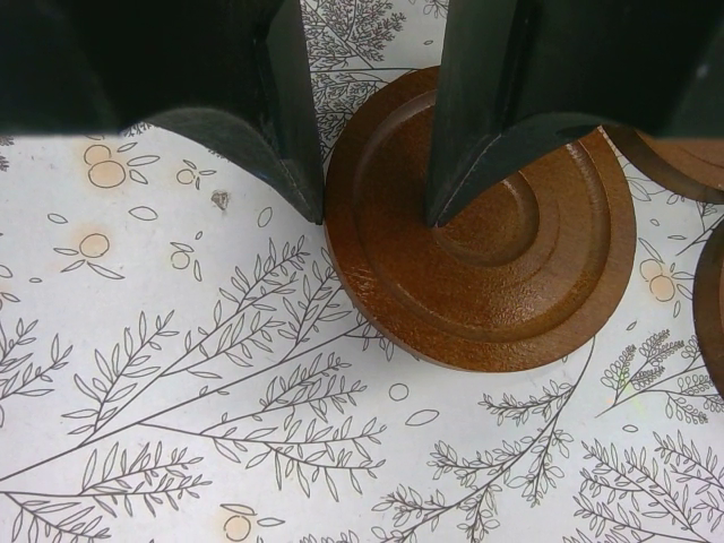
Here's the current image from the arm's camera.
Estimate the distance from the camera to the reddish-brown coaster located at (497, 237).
15.3 cm
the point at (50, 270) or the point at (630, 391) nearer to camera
the point at (50, 270)
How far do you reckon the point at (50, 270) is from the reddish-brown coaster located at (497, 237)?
14.4 cm
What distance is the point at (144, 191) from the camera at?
14.4 cm
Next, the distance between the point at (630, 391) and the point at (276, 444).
12.4 cm
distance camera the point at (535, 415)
15.0 cm
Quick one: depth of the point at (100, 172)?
14.3 cm
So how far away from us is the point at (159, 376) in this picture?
13.4 cm
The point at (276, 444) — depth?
13.5 cm
